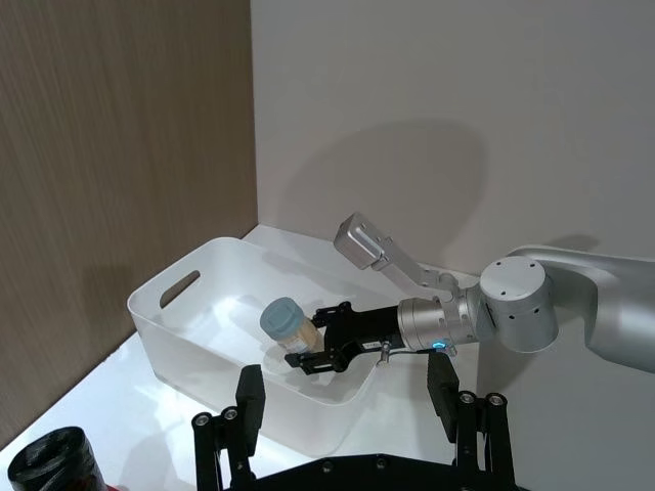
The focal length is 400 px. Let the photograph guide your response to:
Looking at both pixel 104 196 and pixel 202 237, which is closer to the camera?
pixel 104 196

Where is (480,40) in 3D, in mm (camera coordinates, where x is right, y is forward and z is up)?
(225, 595, 296)

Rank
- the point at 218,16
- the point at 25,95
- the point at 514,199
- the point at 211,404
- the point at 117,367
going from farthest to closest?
the point at 514,199, the point at 218,16, the point at 117,367, the point at 211,404, the point at 25,95

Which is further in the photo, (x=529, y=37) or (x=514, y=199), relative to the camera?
(x=514, y=199)

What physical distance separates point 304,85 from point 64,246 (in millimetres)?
468

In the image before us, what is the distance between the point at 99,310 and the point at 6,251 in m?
0.160

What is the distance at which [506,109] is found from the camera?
0.627 meters

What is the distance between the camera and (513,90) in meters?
0.611

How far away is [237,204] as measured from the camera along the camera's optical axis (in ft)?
2.698

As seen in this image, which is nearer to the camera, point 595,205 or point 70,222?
point 70,222

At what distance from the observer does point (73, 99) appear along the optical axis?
1.429 feet

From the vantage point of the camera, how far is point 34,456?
0.284 meters

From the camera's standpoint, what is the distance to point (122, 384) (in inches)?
20.99

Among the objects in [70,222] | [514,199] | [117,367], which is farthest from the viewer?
[514,199]

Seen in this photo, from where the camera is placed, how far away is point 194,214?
692 millimetres

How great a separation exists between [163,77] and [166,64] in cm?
1.7

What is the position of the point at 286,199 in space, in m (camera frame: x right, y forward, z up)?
(-0.092, 0.862, 0.085)

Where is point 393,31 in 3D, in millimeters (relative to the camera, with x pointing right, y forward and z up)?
(101, 631, 328)

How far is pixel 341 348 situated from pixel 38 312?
1.145ft

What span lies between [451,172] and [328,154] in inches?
9.15

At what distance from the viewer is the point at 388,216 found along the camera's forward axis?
0.793 meters

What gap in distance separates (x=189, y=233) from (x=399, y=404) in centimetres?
43.4

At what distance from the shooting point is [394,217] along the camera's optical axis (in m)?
0.789
